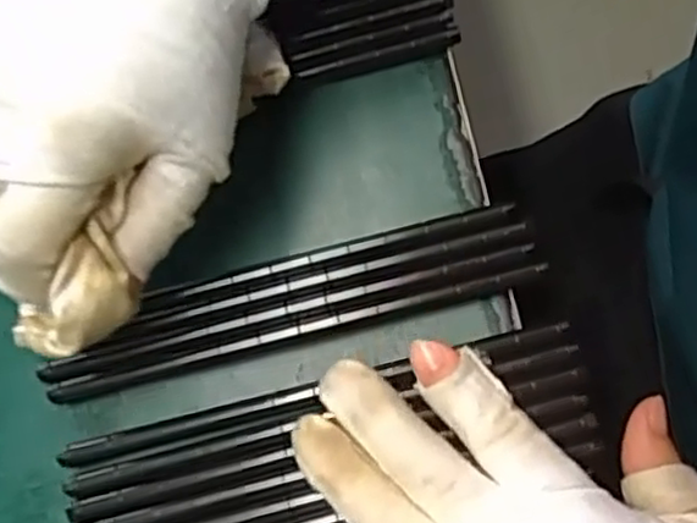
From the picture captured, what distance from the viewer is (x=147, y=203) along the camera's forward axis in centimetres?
25.3

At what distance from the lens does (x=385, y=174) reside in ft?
1.017

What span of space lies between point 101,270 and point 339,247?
3.23 inches

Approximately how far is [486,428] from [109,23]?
160mm

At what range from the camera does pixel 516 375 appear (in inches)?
10.65

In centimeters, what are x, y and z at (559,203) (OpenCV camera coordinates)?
(12.3, -3.4, 48.0)

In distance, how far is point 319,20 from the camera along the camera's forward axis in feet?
1.063

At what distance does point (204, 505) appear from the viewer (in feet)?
0.901

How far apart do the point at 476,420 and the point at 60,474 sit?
0.464ft

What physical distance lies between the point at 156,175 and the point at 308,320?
0.072 metres

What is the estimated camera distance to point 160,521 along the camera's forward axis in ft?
0.903

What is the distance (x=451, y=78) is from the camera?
31.7 cm

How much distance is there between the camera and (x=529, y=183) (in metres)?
0.500

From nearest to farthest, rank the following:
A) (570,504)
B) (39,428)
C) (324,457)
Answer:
(570,504)
(324,457)
(39,428)

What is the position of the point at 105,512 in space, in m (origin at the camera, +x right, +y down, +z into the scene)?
(-0.079, 0.082, 0.280)

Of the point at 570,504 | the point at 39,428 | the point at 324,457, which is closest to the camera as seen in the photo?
the point at 570,504

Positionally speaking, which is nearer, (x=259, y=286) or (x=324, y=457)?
(x=324, y=457)

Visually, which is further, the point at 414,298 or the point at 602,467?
the point at 414,298

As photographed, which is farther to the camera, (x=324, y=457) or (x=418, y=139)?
(x=418, y=139)

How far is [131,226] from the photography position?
0.833 feet

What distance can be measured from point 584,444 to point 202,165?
0.482 feet

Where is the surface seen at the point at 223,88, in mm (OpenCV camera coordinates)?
(-37, -52, 256)

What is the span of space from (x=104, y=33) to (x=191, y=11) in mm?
25
